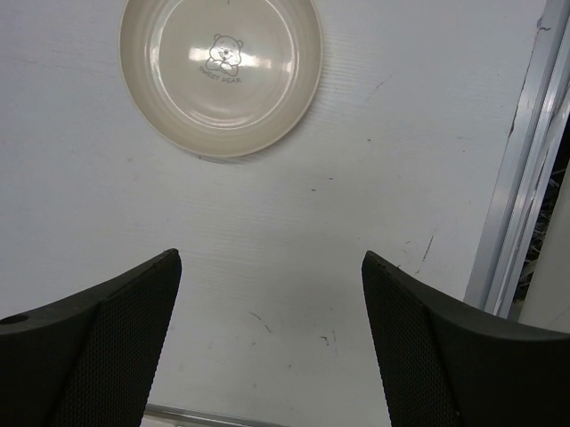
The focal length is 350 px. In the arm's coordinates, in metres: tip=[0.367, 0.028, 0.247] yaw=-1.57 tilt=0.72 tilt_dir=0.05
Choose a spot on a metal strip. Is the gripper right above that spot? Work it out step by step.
Metal strip: at (521, 178)
Going straight down, the gripper lands at: (289, 198)
Error right in the image ≈ 0.255 m
Error up in the image ≈ 0.026 m
Image right, in the arm's axes = (cos(yaw), sin(yaw)) = (cos(-1.57), sin(-1.57)) = (0.001, -1.000)
Image up, in the arm's axes = (-sin(yaw), cos(yaw)) = (1.000, 0.001)
Move = error right × image right + error up × image up = 0.255 × (0.001, -1.000) + 0.026 × (1.000, 0.001) = (0.026, -0.255) m
Goal = tip + move = (0.367, 0.028) + (0.026, -0.255) = (0.393, -0.227) m
Distance to move = √(0.026² + (-0.255)²) = 0.256 m
Lined up (within 0.02 m)? 0.256 ≥ 0.02, so no
